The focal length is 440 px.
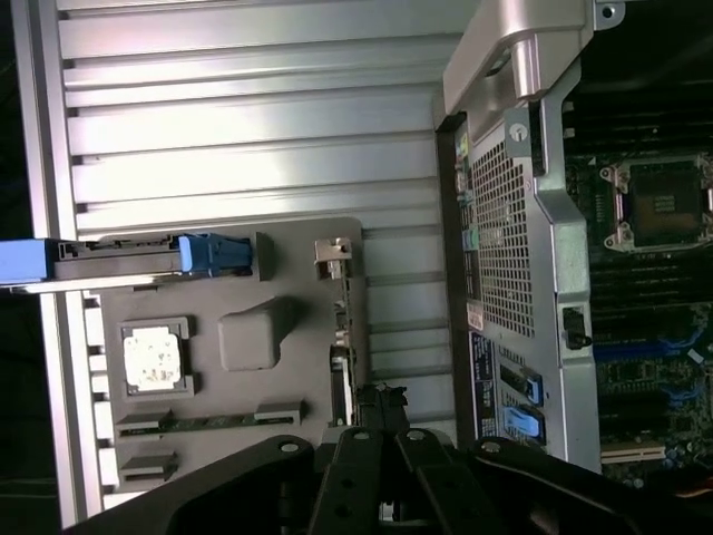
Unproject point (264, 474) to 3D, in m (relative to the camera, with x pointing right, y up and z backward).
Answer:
(-0.019, -0.043, -0.093)

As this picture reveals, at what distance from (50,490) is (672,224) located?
1598 millimetres

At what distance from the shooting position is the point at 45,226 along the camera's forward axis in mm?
363

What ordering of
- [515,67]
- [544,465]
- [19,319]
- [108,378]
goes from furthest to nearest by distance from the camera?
[19,319] → [108,378] → [515,67] → [544,465]

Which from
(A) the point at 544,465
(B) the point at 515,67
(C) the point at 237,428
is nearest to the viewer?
(A) the point at 544,465

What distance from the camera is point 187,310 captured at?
36.0 centimetres

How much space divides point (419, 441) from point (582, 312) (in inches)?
5.20

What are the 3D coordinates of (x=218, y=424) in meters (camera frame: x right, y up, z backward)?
(-0.107, -0.119, -0.344)

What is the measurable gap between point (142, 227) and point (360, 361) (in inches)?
8.43

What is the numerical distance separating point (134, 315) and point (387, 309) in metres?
0.209

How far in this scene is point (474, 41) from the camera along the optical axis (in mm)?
240

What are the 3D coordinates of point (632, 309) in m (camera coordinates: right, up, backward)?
(0.223, -0.029, -0.350)

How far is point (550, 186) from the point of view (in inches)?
8.45

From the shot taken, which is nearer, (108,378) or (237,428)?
(237,428)

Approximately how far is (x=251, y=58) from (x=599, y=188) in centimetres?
30.4

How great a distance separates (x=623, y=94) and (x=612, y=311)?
174 millimetres

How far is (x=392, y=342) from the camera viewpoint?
369 millimetres

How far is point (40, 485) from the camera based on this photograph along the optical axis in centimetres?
125.5

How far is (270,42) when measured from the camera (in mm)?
361

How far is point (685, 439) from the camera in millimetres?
357

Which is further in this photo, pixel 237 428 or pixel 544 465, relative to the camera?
pixel 237 428

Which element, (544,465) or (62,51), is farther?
(62,51)

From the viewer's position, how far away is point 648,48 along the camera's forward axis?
0.272 meters
